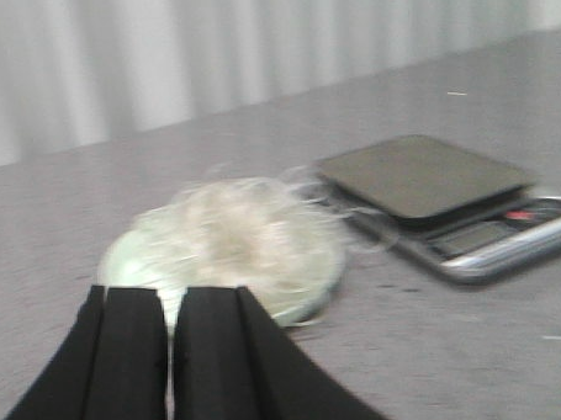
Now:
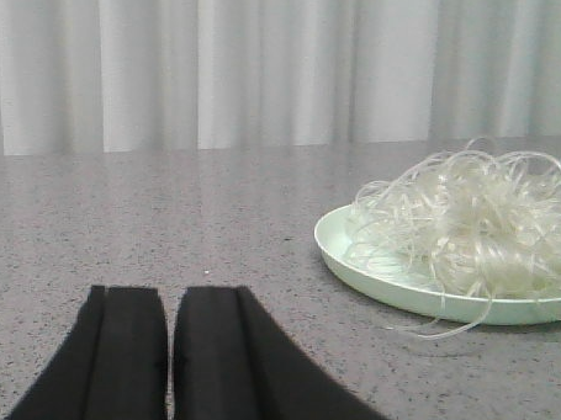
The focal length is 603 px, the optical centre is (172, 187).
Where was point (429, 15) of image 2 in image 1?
[175, 12]
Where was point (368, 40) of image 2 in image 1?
[126, 40]
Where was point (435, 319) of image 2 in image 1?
hidden
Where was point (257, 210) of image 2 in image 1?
[50, 248]
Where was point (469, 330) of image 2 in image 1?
hidden
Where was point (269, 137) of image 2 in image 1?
[55, 146]
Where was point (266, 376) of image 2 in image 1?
on the gripper
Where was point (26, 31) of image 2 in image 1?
out of view
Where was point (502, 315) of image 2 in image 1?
hidden
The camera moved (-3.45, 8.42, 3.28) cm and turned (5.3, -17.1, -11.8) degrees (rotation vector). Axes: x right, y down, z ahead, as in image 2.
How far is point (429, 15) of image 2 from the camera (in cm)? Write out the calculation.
In image 1: (175, 12)
Lens distortion: small
With the camera's turn undone = (175, 12) rotated by (-5.3, 17.1, 11.8) degrees = (390, 87)
Parallax in y = 87 - 15 = 72 px
Pixels from centre = 87 - 187 = -100 px
Depth = (focal length * move down - pixels from centre * move ahead) / parallax = (603 * 8.42 - (-100) * 3.28) / 72 = (5077.26 - (-328)) / 72 = 5405.26 / 72 = 75.1 cm
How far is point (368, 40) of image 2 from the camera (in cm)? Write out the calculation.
In image 1: (126, 40)
Lens distortion: small
With the camera's turn undone = (126, 40) rotated by (-5.3, 17.1, 11.8) degrees = (332, 107)
Parallax in y = 107 - 40 = 67 px
Pixels from centre = 107 - 187 = -80 px
Depth = (focal length * move down - pixels from centre * move ahead) / parallax = (603 * 8.42 - (-80) * 3.28) / 67 = (5077.26 - (-262.4)) / 67 = 5339.66 / 67 = 79.7 cm
